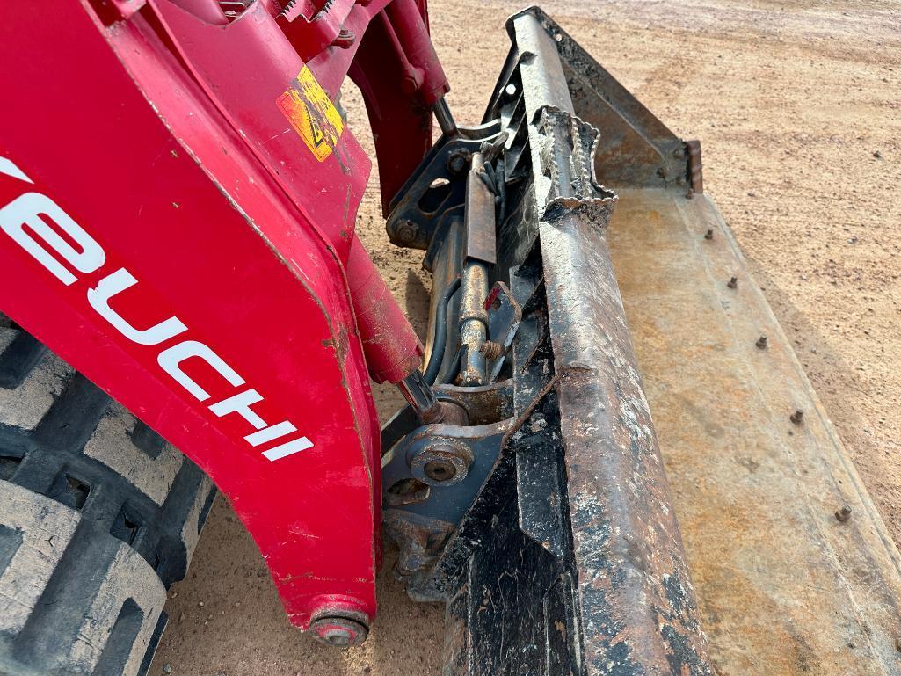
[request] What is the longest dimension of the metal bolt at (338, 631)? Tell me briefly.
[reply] 0.09 metres end to end.
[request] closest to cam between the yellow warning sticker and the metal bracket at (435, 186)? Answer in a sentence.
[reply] The yellow warning sticker is nearer.
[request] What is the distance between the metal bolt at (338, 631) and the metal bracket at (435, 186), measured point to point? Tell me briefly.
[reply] 1.07 metres
